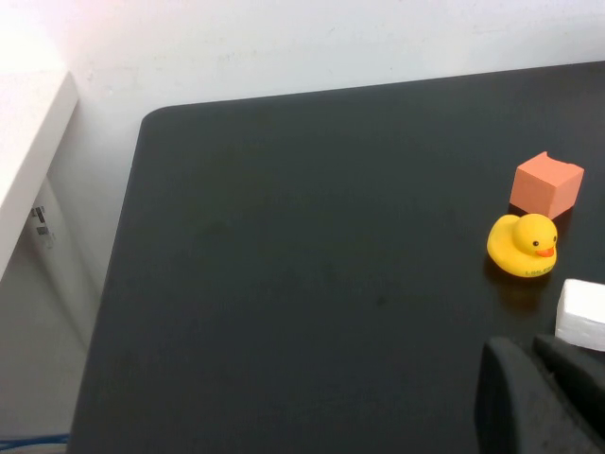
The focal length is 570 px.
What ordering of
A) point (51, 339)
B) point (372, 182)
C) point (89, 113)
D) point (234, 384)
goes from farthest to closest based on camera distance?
point (51, 339) > point (89, 113) > point (372, 182) > point (234, 384)

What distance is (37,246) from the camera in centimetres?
75.0

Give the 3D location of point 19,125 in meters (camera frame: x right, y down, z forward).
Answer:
(-0.293, -0.110, 0.597)

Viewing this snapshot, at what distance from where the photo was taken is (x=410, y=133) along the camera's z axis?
615mm

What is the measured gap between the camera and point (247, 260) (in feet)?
1.55

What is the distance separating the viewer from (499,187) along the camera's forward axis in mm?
530

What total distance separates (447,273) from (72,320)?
638 mm

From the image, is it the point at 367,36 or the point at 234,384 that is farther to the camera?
the point at 367,36

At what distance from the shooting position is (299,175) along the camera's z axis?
56.8 centimetres

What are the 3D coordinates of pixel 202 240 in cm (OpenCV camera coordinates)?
(-8.8, 0.7, 49.7)

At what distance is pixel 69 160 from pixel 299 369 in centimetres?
51.4

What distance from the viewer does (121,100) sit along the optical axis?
0.71 m

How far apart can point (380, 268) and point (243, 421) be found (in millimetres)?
165

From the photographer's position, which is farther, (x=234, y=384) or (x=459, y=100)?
(x=459, y=100)

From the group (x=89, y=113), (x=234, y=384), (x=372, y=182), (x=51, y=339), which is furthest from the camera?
(x=51, y=339)

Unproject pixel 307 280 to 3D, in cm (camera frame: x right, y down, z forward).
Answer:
(0.2, 3.8, 45.0)

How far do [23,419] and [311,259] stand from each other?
0.93 metres

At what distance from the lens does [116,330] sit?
0.42 meters

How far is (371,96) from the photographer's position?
0.69m

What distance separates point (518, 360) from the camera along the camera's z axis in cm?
10.1

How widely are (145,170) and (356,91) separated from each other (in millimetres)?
276

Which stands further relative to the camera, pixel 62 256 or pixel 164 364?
pixel 62 256

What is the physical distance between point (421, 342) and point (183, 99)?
45.9 centimetres
